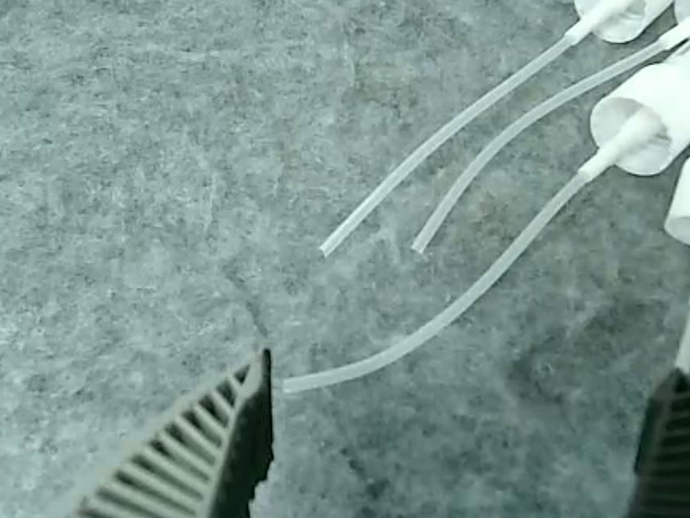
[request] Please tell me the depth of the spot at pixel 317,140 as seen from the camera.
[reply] 187 mm
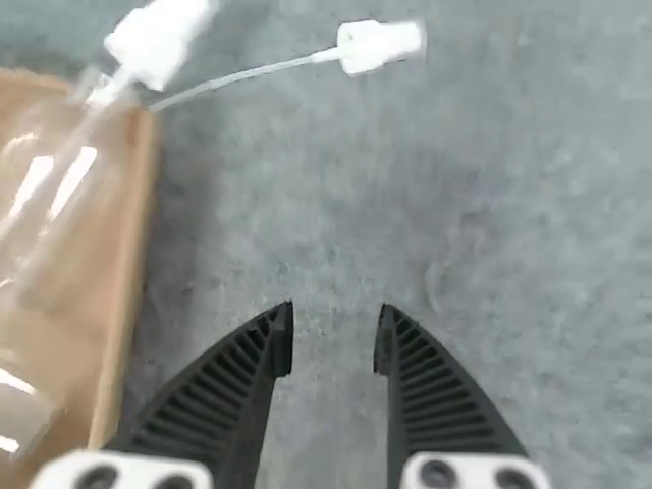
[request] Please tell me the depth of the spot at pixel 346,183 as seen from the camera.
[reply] 237 mm
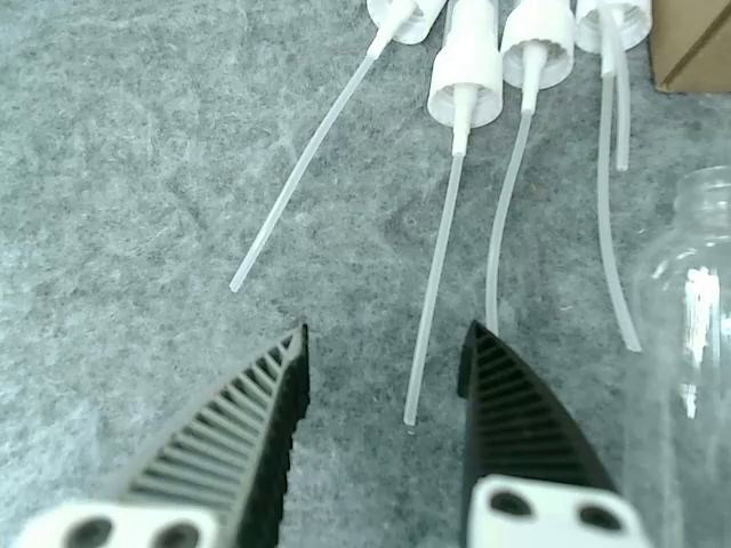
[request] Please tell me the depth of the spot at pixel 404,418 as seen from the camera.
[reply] 158 mm
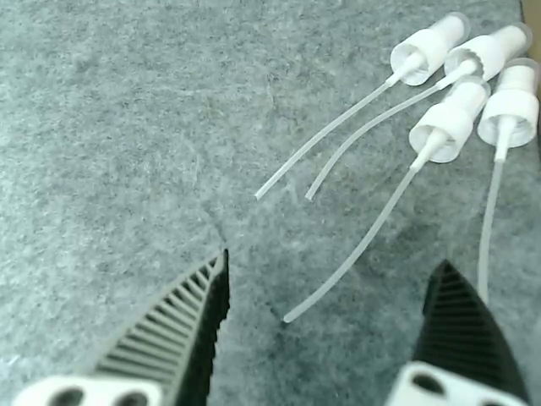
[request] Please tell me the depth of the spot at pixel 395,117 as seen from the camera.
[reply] 189 mm
